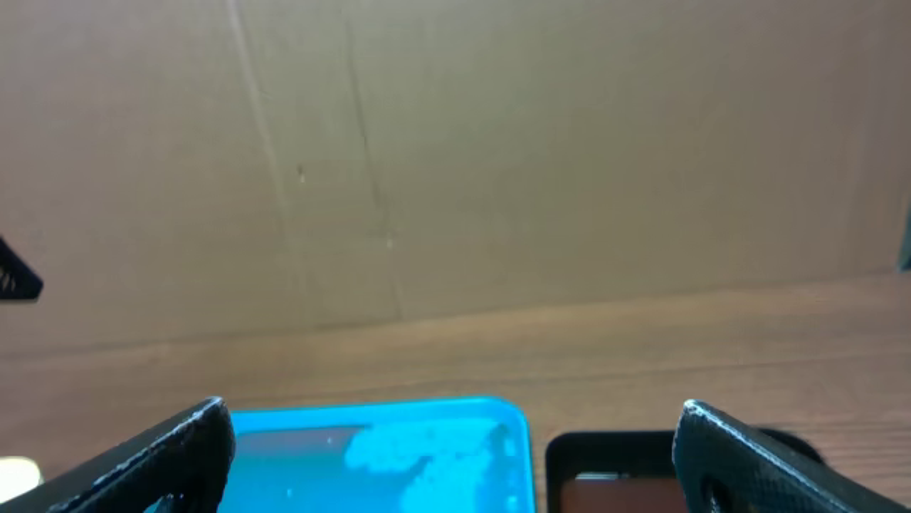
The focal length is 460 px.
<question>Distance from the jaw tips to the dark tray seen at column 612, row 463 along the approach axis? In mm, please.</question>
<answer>~194 mm</answer>
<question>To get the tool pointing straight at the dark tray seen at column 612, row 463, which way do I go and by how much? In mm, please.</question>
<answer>127 mm right, 233 mm down</answer>
